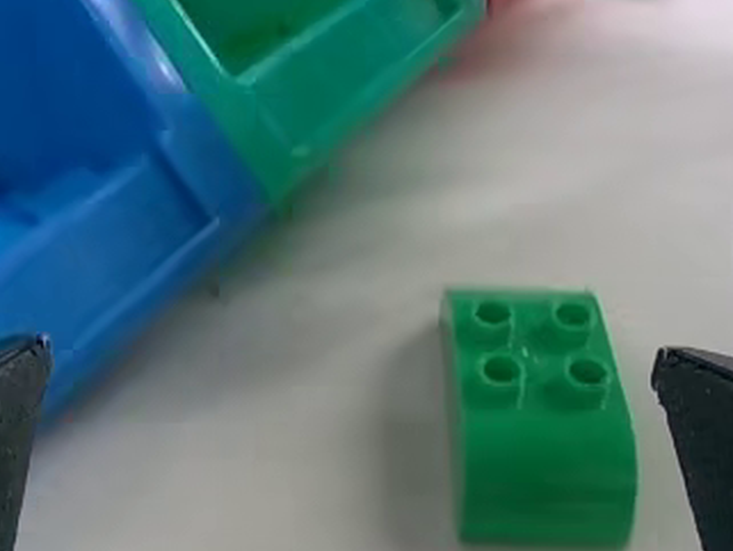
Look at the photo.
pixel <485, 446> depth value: 17cm
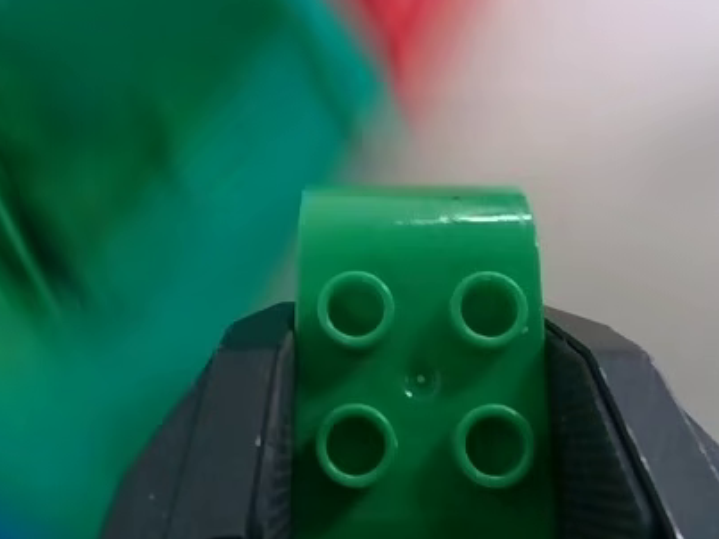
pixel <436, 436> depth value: 8cm
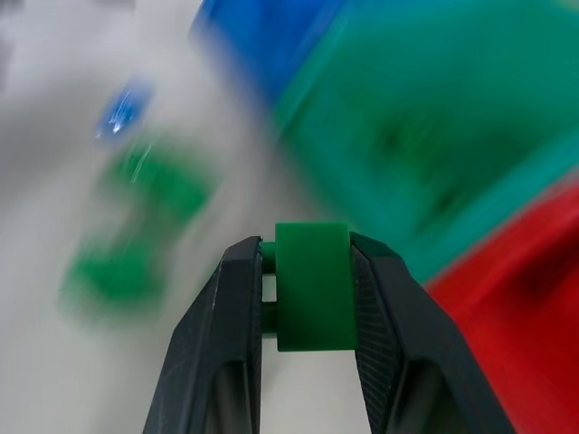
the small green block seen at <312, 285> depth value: 9cm
